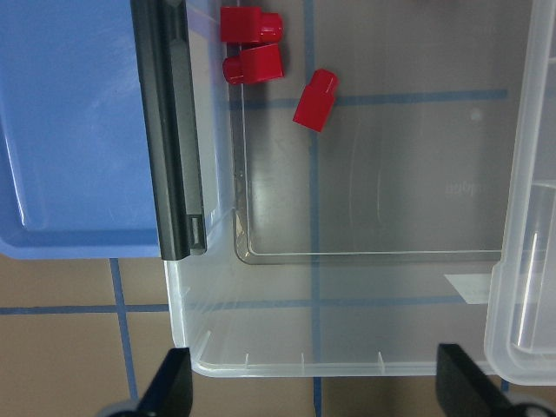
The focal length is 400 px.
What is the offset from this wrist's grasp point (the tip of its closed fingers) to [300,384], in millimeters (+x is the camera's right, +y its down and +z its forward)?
(13, 165, 353)

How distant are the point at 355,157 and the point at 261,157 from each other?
0.337ft

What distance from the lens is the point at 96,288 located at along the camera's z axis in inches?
19.11

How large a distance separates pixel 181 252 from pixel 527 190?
0.237m

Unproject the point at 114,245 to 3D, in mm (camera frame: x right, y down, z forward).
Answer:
(-183, 39, 443)

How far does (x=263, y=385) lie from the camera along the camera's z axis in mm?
514

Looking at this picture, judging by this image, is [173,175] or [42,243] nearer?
[173,175]

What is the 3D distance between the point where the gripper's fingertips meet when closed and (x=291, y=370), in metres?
0.168

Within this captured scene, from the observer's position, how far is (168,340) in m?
0.502

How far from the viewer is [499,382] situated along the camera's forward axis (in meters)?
0.505

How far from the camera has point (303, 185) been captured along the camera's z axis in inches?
17.53

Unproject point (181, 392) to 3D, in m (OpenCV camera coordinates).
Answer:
(-0.033, 0.060, 0.132)

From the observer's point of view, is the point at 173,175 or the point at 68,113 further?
the point at 68,113

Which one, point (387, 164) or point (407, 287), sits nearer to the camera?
point (387, 164)

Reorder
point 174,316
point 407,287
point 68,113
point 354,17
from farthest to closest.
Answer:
point 407,287 → point 68,113 → point 354,17 → point 174,316

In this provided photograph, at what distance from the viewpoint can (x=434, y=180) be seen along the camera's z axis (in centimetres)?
44.0

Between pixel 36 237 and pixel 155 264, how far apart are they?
13.5 cm

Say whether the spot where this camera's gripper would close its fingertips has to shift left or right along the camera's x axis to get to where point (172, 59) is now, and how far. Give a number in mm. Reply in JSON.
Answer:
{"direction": "left", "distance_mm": 81}

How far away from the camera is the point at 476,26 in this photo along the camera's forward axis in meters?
0.400

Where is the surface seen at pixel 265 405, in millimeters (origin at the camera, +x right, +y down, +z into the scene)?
(-19, 253, 522)

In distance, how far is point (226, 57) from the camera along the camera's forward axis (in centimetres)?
39.3

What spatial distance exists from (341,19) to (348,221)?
8.26 inches

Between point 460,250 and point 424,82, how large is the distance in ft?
0.629

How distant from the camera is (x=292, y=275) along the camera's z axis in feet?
1.551

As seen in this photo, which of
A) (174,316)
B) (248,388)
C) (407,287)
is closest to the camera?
(174,316)

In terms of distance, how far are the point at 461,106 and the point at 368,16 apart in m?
0.134

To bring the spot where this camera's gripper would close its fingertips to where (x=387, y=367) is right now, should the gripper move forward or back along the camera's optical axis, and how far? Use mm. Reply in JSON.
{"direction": "forward", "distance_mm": 147}
